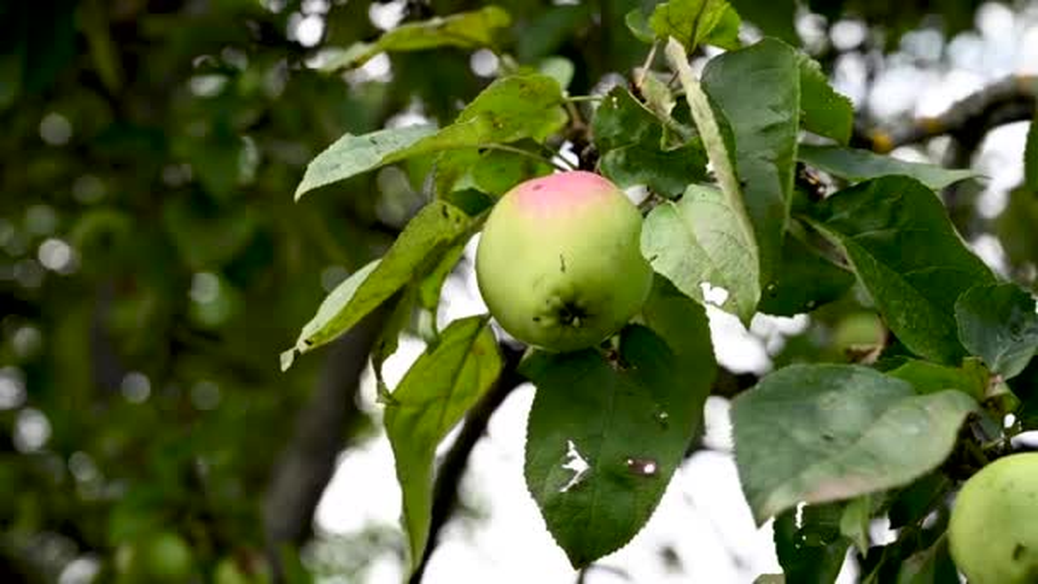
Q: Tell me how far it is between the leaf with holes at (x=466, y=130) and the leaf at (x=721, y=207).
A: approximately 10.8 cm
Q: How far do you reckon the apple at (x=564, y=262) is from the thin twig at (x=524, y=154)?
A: approximately 11.8 cm
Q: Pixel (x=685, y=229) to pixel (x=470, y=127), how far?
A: approximately 10.3 cm
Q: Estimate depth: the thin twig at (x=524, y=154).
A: approximately 88.5 cm
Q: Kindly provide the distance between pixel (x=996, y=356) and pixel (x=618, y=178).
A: approximately 14.5 cm
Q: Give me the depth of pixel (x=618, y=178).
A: approximately 81.6 cm
